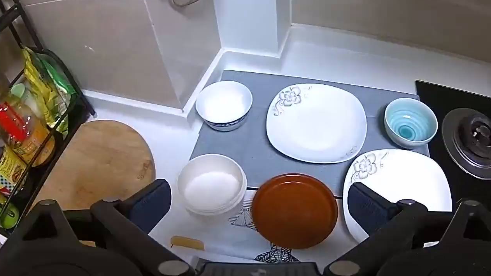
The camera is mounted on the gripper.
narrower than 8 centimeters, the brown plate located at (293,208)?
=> no
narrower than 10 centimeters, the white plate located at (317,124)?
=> no
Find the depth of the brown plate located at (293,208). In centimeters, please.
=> about 49.2 centimeters
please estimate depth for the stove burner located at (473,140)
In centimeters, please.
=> about 51.9 centimeters
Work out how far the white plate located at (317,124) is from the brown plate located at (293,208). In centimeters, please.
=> about 19.9 centimeters
